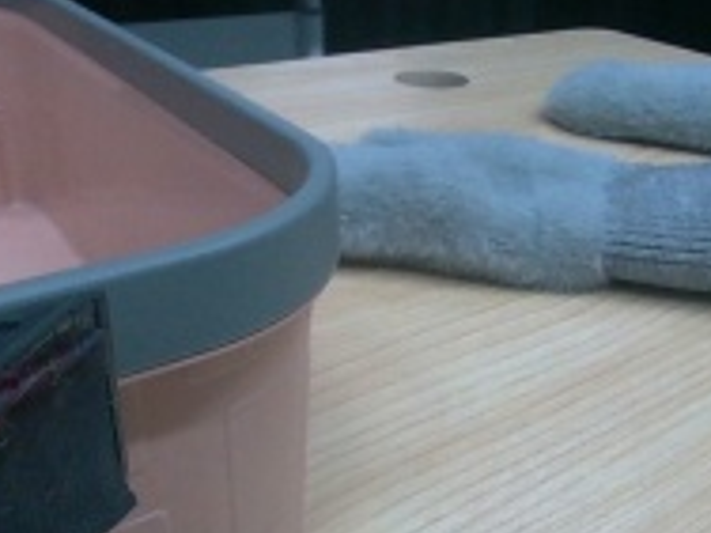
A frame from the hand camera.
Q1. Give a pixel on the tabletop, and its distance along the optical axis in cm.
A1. (629,485), 19.8 cm

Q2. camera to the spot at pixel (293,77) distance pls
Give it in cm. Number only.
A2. 55.6

